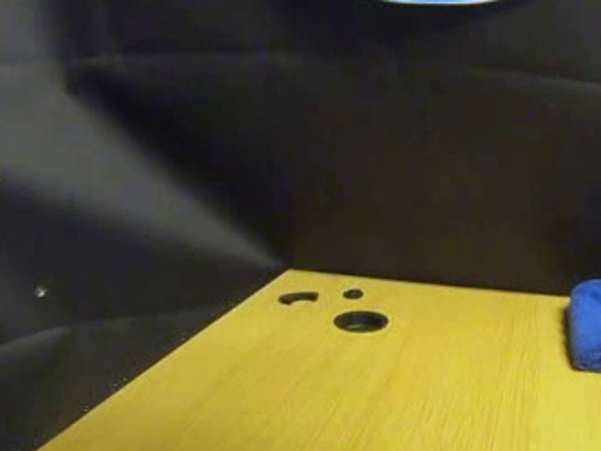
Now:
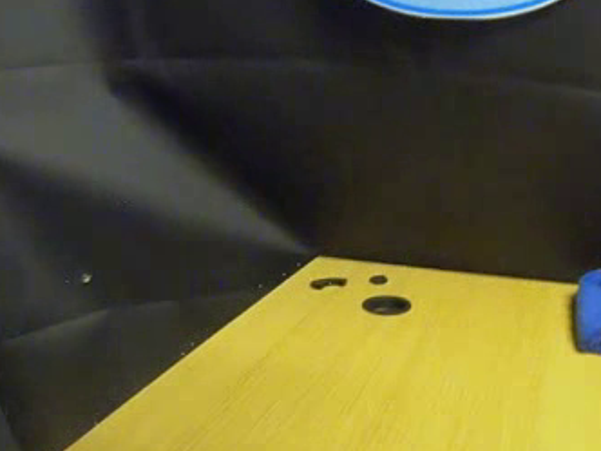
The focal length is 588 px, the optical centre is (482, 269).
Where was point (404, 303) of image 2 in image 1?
[380, 318]
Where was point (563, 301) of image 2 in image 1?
[555, 315]
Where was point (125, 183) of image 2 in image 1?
[83, 190]
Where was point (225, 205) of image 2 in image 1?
[188, 213]
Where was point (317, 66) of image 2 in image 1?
[285, 59]
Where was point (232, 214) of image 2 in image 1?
[195, 223]
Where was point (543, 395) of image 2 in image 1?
[536, 413]
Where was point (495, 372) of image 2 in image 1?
[482, 394]
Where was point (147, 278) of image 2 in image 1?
[106, 292]
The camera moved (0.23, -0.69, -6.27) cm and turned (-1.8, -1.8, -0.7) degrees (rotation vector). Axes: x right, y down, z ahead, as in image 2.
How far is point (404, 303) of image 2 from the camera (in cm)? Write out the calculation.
Same point in image 1: (380, 318)
Lens distortion: too large to triangulate
Estimated depth ~ 69.9 cm
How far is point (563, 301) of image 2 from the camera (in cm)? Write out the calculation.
Same point in image 1: (555, 315)
Lens distortion: too large to triangulate
Estimated depth ~ 74.1 cm
